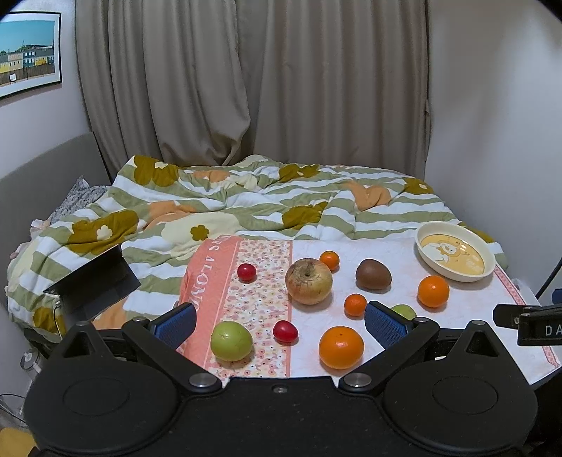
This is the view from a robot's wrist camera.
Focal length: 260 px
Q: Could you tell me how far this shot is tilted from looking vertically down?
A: Approx. 57°.
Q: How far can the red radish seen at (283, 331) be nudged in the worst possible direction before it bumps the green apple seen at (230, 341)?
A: Approx. 3.6 cm.
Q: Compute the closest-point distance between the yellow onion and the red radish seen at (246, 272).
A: Approx. 7.3 cm.
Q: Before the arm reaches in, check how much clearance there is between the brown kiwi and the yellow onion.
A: Approx. 6.0 cm.
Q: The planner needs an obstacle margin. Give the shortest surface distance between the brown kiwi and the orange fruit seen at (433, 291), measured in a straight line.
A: Approx. 4.9 cm.
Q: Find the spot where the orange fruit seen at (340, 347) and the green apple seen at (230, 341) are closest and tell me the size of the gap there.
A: Approx. 8.4 cm.
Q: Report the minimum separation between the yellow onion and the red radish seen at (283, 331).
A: Approx. 4.0 cm.
